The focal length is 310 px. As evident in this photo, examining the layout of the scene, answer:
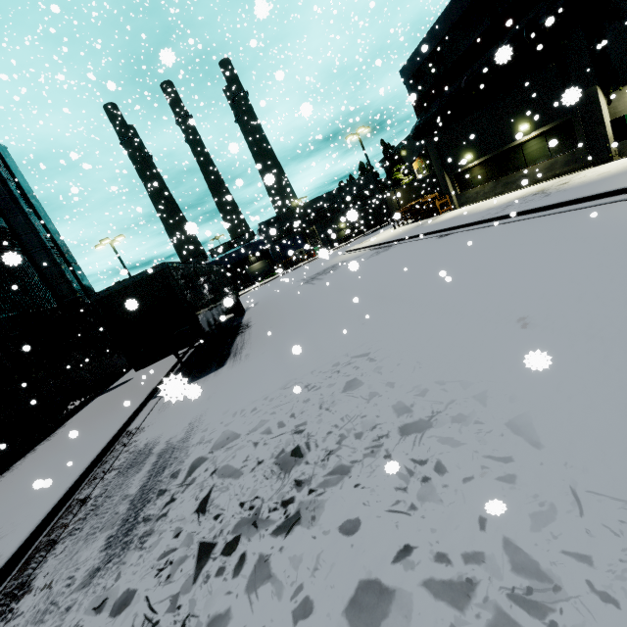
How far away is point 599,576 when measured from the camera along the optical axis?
1.89m

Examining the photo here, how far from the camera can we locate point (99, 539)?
4.56 metres

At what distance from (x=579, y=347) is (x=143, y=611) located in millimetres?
5581

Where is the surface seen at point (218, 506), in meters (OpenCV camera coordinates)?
(-1.23, 2.50, 4.07)

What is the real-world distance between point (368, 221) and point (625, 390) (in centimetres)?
4818

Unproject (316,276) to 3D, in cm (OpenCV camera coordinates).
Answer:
(28, -298, 2541)

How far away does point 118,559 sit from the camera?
13.0 feet

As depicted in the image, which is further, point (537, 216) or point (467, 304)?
point (537, 216)

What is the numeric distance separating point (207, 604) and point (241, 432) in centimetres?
293

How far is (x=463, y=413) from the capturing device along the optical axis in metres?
3.65

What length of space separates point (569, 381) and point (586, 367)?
30 centimetres

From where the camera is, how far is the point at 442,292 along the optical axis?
809 cm

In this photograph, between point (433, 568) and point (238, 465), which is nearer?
point (433, 568)

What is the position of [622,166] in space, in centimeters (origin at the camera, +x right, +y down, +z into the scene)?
(1134, -541, 1150)

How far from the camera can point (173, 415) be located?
330 inches

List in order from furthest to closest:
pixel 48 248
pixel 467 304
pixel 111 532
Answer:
pixel 48 248 > pixel 467 304 > pixel 111 532

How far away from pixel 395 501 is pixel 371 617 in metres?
0.94

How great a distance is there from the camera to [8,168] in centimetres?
1789

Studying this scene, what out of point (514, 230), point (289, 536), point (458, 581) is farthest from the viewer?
point (514, 230)

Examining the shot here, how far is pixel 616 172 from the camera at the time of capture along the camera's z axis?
10.8m

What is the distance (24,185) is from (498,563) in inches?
1032

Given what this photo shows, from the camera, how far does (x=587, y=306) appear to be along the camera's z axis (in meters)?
4.62

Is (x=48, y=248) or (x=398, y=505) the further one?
(x=48, y=248)
